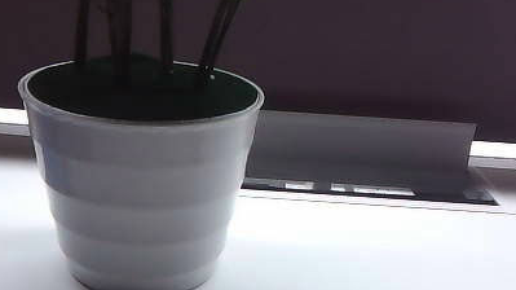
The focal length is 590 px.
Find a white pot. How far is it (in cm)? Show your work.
Location: (141, 193)
Edge pixels: (45, 180), (238, 189)
Size in pixels = √((238 - 45)² + (189 - 180)²) = 193 px
Physical size ≈ 12.5 cm
Depth = focal length × physical size / size in pixels = 590 × 12.5 / 193 = 38.2 cm
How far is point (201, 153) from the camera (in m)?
0.34
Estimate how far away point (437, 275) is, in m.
0.46
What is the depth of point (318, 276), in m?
0.44
